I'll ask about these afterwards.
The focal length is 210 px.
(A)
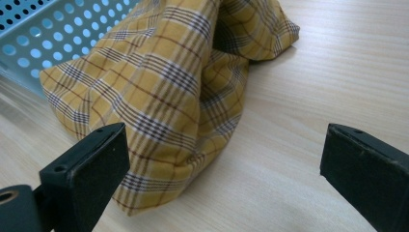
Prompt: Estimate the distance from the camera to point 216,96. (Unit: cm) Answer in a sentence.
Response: The depth at point 216,96 is 17.5 cm.

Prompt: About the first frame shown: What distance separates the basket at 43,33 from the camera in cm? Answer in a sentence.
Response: Judging by eye, the basket at 43,33 is 22.3 cm from the camera.

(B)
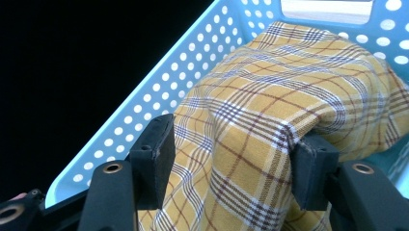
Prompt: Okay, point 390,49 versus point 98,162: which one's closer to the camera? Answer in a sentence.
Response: Between point 390,49 and point 98,162, the lens is nearest to point 390,49.

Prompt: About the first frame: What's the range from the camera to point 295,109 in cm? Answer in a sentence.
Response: The z-distance from the camera to point 295,109 is 18.1 cm.

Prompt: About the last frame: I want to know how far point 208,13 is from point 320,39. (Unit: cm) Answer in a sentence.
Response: The Euclidean distance from point 208,13 to point 320,39 measures 12.1 cm.

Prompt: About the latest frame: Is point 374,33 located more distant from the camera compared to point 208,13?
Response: Nope.

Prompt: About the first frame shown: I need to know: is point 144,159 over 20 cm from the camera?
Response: Nope.

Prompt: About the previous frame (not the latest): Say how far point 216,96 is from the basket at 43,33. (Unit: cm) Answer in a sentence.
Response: Going straight from point 216,96 to the basket at 43,33 covers 20.1 cm.

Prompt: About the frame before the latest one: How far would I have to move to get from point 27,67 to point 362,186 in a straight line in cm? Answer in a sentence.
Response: As the crow flies, point 27,67 to point 362,186 is 29.5 cm.

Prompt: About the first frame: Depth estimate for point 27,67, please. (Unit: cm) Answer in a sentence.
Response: The estimated depth of point 27,67 from the camera is 22.1 cm.

